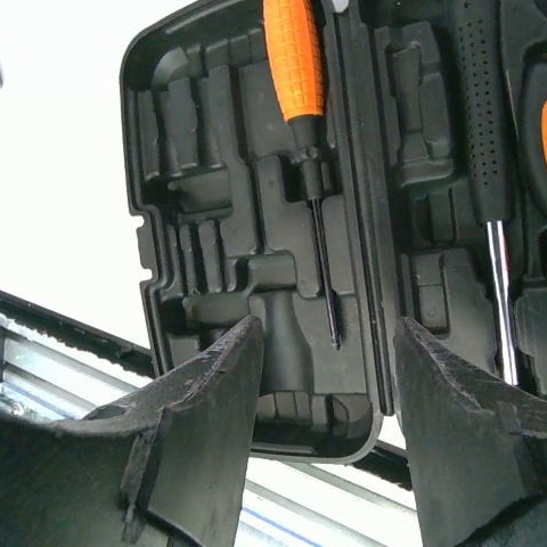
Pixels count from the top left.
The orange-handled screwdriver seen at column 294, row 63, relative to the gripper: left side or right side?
left
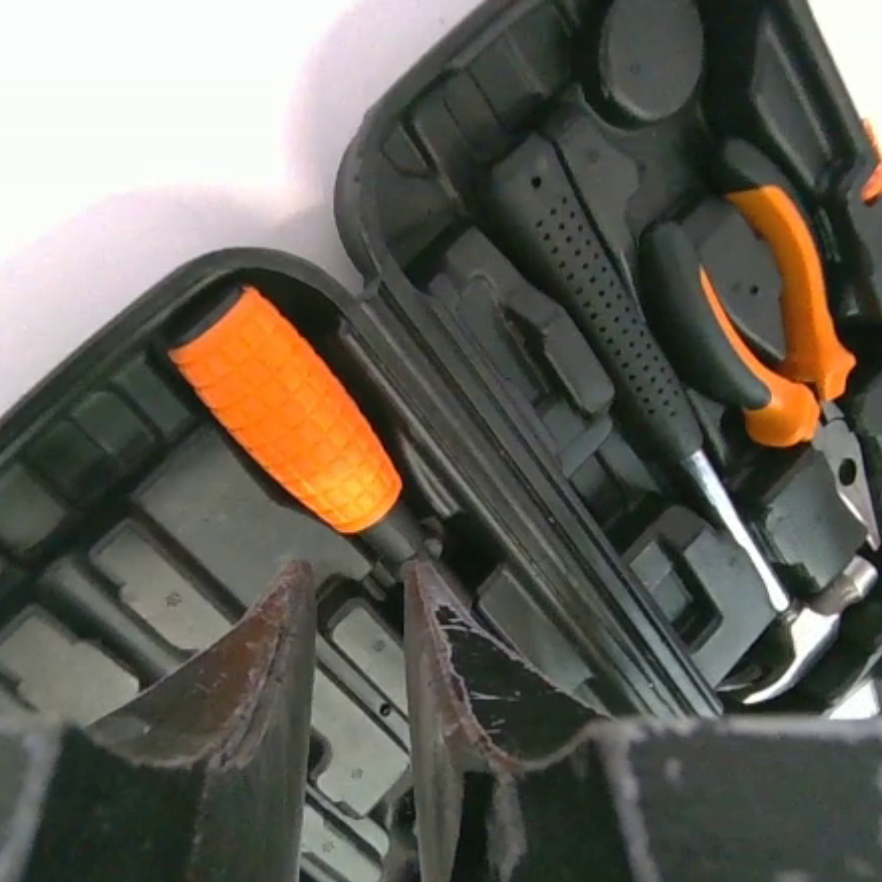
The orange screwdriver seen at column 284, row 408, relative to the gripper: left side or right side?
left
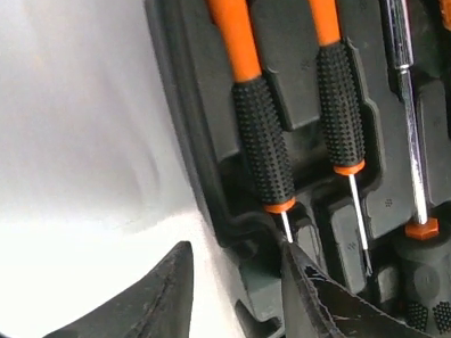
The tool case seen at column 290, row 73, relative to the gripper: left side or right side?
right
